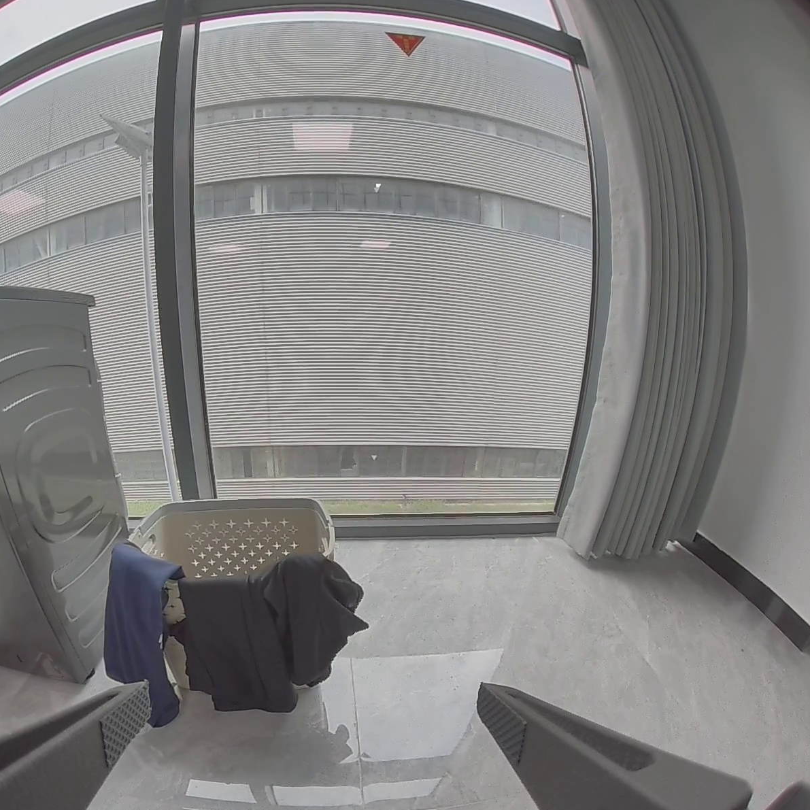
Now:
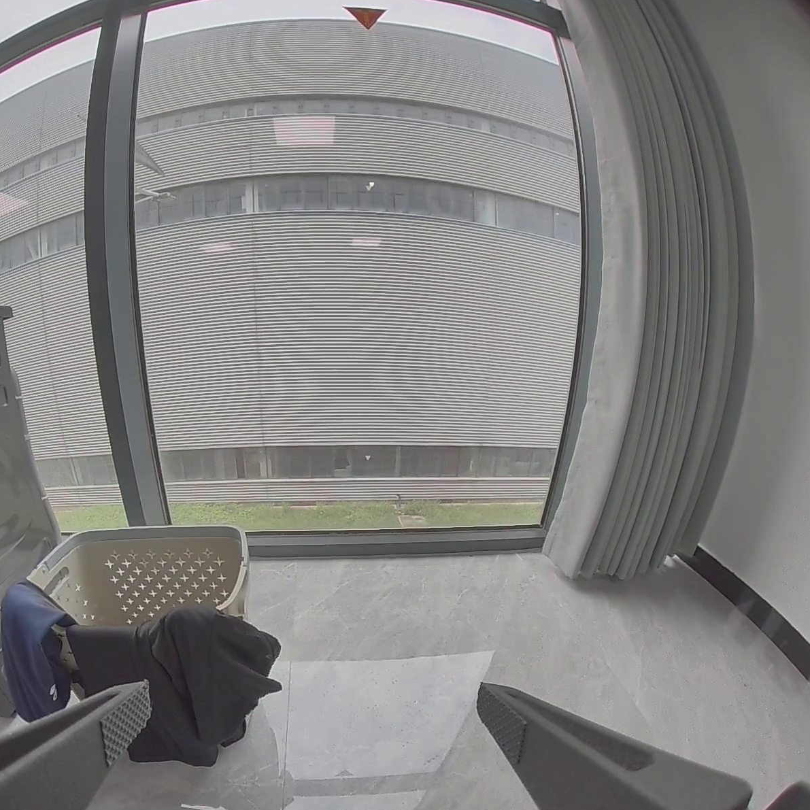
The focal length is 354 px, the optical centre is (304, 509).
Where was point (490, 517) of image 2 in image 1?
[509, 504]
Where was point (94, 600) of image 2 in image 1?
hidden
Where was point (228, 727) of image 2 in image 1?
[320, 665]
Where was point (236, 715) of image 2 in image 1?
[328, 654]
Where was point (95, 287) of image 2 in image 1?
[164, 284]
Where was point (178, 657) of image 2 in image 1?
[286, 599]
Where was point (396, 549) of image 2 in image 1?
[427, 531]
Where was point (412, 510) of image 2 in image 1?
[440, 496]
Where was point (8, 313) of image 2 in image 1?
[91, 301]
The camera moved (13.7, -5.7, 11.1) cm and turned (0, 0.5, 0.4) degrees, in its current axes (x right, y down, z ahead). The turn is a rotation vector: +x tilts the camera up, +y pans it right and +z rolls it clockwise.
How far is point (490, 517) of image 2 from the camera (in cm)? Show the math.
In image 1: (509, 504)
Lens distortion: too large to triangulate
Estimated depth: about 123.3 cm
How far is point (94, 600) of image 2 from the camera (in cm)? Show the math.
In image 1: hidden, so can't triangulate
Estimated depth: about 67.4 cm
